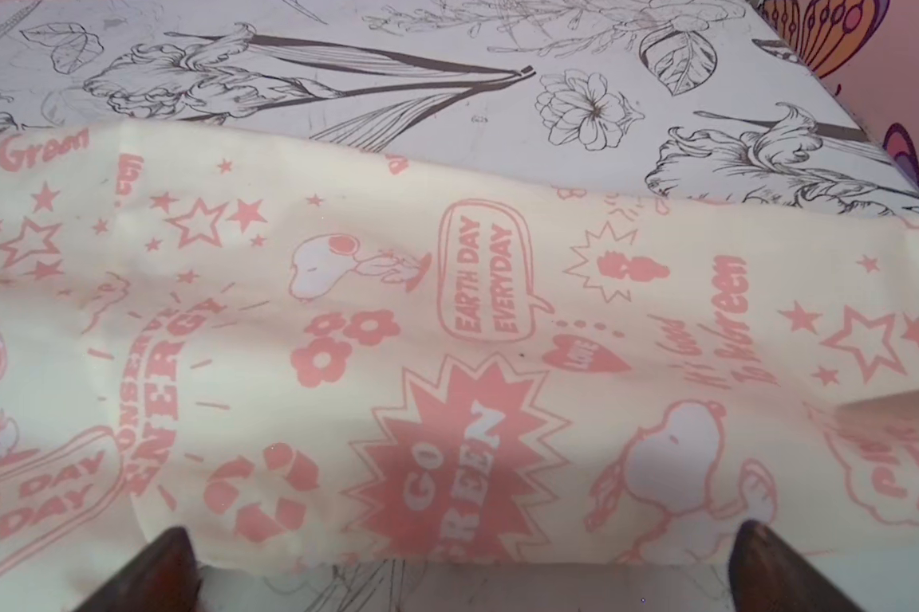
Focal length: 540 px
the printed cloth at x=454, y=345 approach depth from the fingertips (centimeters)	7.5
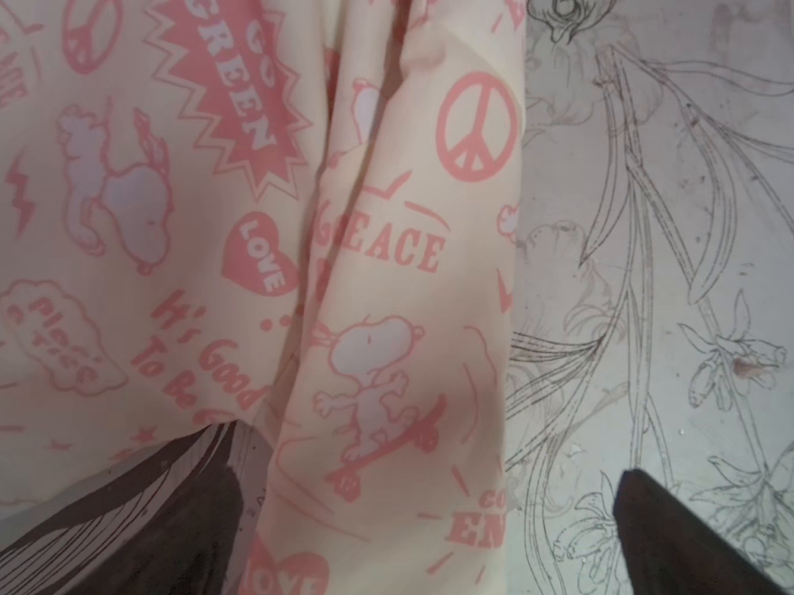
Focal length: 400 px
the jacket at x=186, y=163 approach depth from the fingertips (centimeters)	8.0
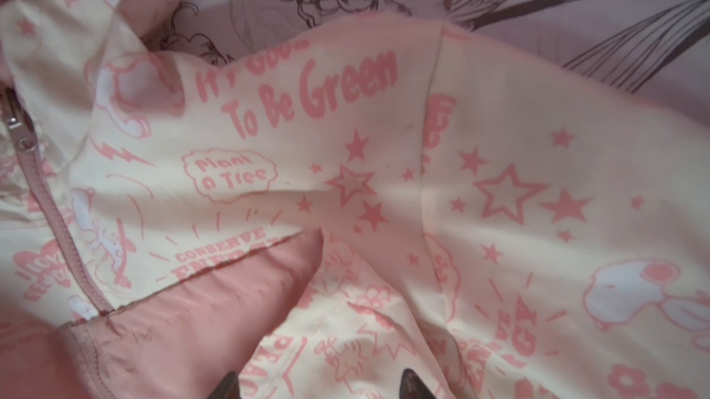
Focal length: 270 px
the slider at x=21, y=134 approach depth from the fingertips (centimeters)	10.1
